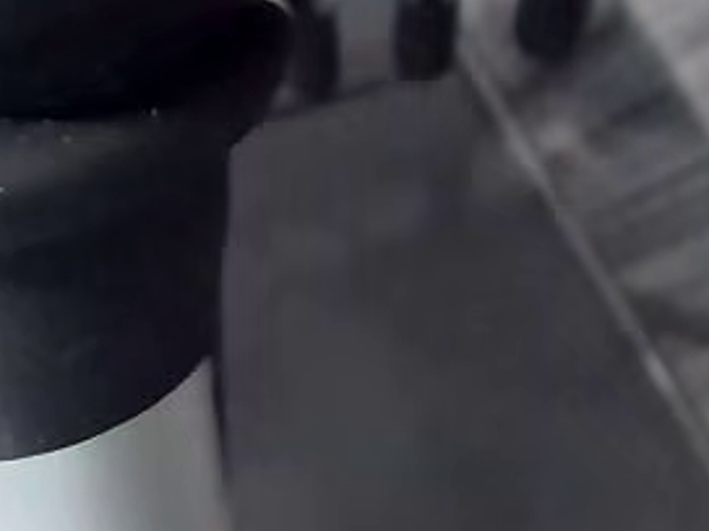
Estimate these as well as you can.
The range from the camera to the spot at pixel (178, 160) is 6.4 centimetres.
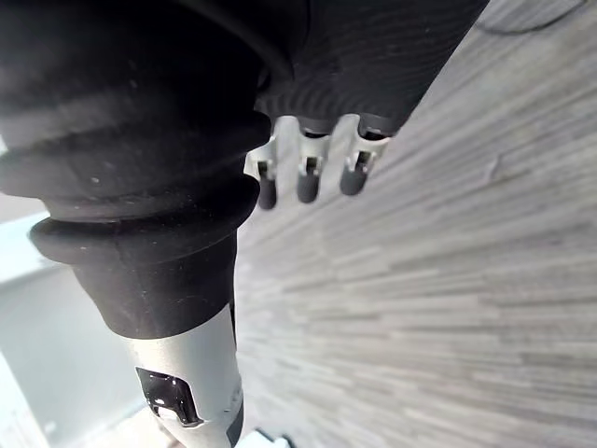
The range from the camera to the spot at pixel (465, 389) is 76.7 centimetres.
